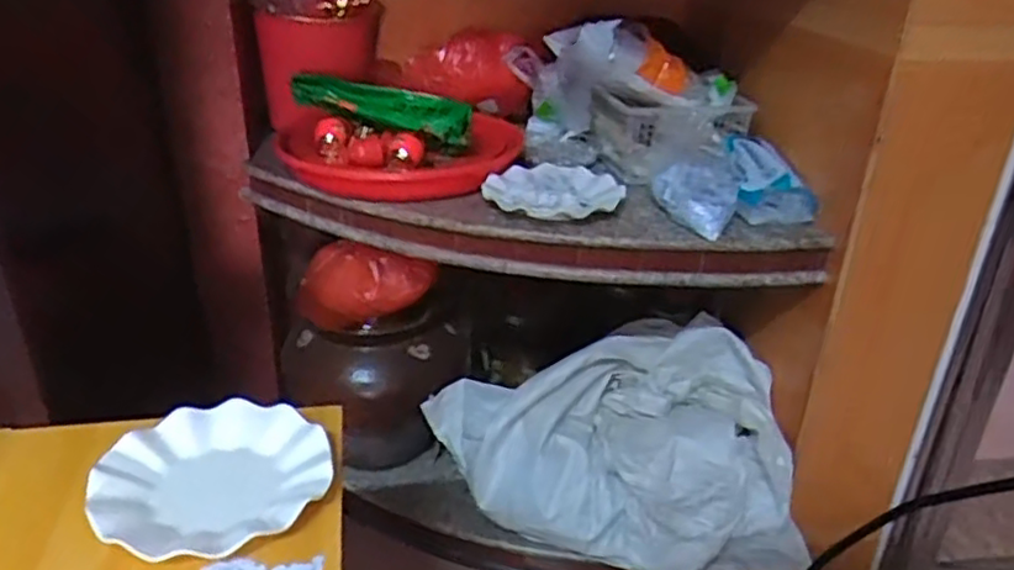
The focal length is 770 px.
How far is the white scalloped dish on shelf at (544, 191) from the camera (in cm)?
105.1
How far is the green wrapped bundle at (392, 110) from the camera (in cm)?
116.5
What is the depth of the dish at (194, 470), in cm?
64.7
